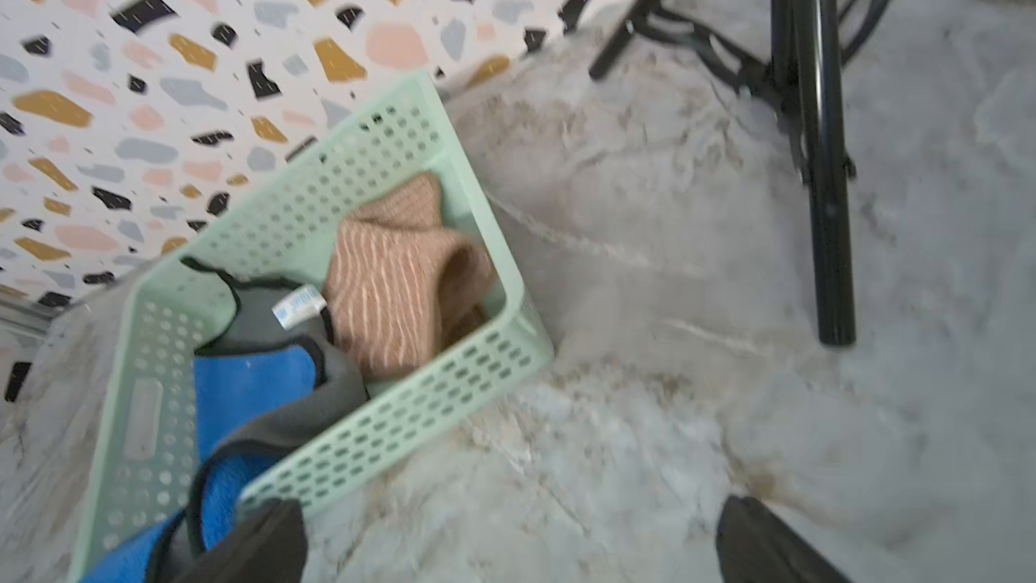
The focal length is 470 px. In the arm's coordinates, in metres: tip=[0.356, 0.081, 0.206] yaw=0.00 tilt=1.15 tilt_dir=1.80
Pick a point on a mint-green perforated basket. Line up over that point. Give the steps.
Mint-green perforated basket: pixel (277, 233)
Going straight down, the gripper lands at: (686, 582)
Gap right in the image ≈ -0.314 m
Gap up in the image ≈ 0.260 m
Image right, in the arm's axes = (cos(yaw), sin(yaw)) = (cos(0.00), sin(0.00)) = (1.000, 0.000)
Image up, in the arm's axes = (-sin(yaw), cos(yaw)) = (0.000, 1.000)
Move = gap right * image right + gap up * image up = -0.314 * (1.000, 0.000) + 0.260 * (0.000, 1.000) = (-0.314, 0.260) m
Target = tip + move = (0.356, 0.081) + (-0.314, 0.260) = (0.042, 0.341) m
Length of the move = sqrt((-0.314)^2 + 0.260^2) = 0.408 m
Already lined up (within 0.02 m)? 0.408 >= 0.02, so no
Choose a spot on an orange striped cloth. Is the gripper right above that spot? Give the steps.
Orange striped cloth: pixel (404, 263)
Going straight down, the gripper lands at: (686, 582)
Gap right in the image ≈ -0.151 m
Gap up in the image ≈ 0.179 m
Image right, in the arm's axes = (cos(yaw), sin(yaw)) = (cos(0.00), sin(0.00)) = (1.000, 0.000)
Image up, in the arm's axes = (-sin(yaw), cos(yaw)) = (0.000, 1.000)
Move = gap right * image right + gap up * image up = -0.151 * (1.000, 0.000) + 0.179 * (0.000, 1.000) = (-0.151, 0.179) m
Target = tip + move = (0.356, 0.081) + (-0.151, 0.179) = (0.205, 0.260) m
Length of the move = sqrt((-0.151)^2 + 0.179^2) = 0.234 m
Lined up (within 0.02 m)? 0.234 >= 0.02, so no
